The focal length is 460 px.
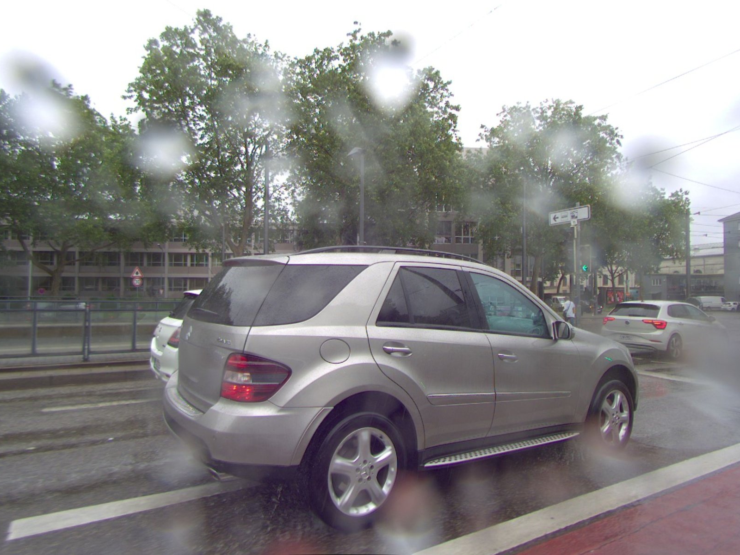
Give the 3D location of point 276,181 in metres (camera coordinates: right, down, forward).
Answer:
(-8.25, -8.13, 39.77)

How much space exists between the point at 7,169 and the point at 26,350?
43428mm

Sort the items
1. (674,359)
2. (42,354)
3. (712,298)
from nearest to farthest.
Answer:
(42,354), (674,359), (712,298)

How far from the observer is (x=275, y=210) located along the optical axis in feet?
126

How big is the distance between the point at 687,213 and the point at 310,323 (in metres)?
82.4

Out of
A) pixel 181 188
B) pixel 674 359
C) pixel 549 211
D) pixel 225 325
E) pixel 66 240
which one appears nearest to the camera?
pixel 225 325

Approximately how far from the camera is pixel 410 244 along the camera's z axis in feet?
166

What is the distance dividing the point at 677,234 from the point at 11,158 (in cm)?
8209

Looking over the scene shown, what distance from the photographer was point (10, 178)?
129 ft

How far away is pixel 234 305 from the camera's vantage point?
2.56 metres

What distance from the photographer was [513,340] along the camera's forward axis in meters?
3.80

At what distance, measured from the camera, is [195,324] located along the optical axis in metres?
2.40

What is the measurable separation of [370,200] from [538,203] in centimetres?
2677

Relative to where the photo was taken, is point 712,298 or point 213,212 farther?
point 712,298

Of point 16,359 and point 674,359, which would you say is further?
point 674,359

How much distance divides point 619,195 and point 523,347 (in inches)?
1906

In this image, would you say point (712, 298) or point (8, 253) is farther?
point (712, 298)

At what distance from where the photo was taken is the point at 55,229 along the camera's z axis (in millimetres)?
41172

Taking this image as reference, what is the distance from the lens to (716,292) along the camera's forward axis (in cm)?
7577

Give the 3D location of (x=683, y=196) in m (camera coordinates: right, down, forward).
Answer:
(46.48, -11.58, 70.37)

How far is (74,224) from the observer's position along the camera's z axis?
42.8 metres

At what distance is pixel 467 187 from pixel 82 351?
149 feet

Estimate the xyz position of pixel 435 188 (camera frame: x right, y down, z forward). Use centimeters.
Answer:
(600, -791, 4264)
